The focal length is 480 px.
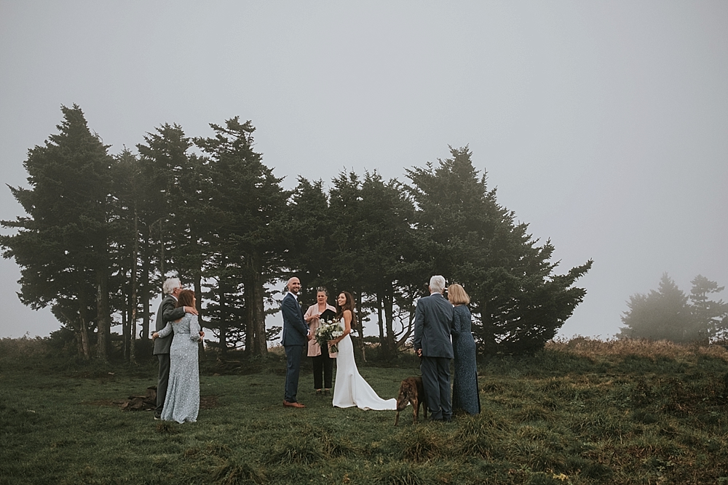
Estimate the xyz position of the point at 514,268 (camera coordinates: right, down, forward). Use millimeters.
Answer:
(7535, 1314, 23938)

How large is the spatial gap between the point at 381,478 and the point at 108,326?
85.5 feet

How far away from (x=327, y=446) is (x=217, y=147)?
22.9 metres

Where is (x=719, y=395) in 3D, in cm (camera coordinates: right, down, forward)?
(665, 286, 893)

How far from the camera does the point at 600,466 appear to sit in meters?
5.53

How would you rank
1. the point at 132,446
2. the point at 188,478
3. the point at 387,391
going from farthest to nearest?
1. the point at 387,391
2. the point at 132,446
3. the point at 188,478

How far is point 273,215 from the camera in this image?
82.3 ft

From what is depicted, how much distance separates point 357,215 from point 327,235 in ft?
6.00

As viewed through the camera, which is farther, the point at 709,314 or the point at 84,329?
the point at 709,314

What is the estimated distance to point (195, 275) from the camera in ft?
77.4

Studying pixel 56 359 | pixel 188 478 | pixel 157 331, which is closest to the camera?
pixel 188 478

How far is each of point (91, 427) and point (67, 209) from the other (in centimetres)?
2077

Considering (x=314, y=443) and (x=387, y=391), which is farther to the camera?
(x=387, y=391)

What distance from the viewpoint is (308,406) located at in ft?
34.4

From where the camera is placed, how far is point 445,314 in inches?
340

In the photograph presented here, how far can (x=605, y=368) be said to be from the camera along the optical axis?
17.3m

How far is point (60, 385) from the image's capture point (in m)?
15.7

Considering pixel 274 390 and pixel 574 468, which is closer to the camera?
pixel 574 468

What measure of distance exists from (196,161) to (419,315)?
21.7 metres

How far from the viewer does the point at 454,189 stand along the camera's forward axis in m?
26.3

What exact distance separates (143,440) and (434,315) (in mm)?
5078

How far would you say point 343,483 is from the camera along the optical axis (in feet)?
16.9

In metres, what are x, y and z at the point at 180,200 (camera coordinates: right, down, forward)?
(-9.75, -2.24, 25.33)
